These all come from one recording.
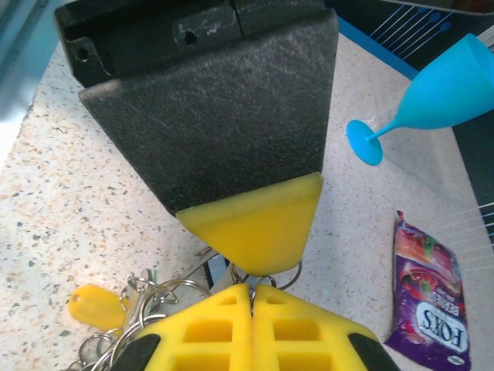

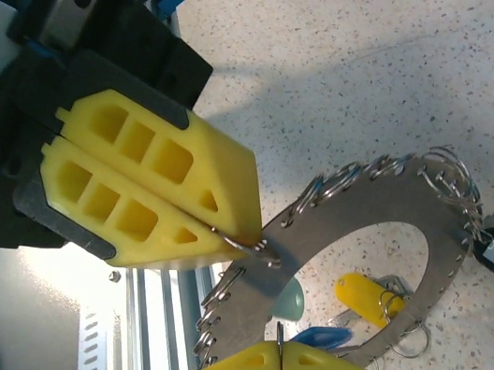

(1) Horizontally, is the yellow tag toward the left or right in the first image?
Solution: left
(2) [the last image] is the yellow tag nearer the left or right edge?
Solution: right
